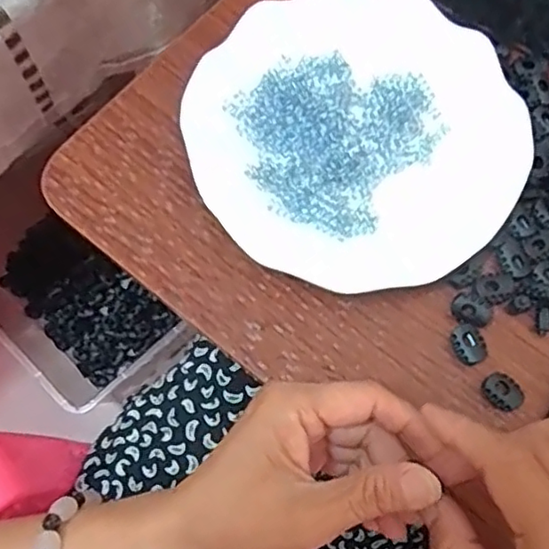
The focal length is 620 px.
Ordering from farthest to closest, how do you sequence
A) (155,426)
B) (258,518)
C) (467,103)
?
(155,426)
(467,103)
(258,518)

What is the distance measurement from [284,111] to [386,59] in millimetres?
72

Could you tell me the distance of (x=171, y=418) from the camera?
0.43m

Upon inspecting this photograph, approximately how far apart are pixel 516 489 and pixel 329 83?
258 millimetres

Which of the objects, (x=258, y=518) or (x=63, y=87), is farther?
(x=63, y=87)

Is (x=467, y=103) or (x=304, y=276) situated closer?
(x=304, y=276)

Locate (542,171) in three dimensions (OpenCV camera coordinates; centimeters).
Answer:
(15.3, -5.9, 34.6)

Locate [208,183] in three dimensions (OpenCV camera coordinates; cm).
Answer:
(-3.5, -4.8, 34.6)

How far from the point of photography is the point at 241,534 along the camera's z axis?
24.7cm

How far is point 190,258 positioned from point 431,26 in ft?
0.66

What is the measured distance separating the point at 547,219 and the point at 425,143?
0.08 meters

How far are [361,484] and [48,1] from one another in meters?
0.38

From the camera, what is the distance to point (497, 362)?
1.076ft

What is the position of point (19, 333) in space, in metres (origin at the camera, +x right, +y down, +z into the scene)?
(-0.338, 0.082, 0.862)

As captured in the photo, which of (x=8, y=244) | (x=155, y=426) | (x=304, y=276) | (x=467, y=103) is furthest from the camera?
(x=8, y=244)

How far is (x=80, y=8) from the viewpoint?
47.8 cm

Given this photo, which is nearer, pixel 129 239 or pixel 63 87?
pixel 129 239

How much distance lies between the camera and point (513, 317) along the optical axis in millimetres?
338

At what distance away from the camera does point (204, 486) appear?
26.1 cm

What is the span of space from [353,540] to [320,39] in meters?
0.39

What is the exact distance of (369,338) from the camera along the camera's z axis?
1.123 ft

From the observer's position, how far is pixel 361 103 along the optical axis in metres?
0.37

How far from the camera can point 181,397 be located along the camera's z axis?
431 mm
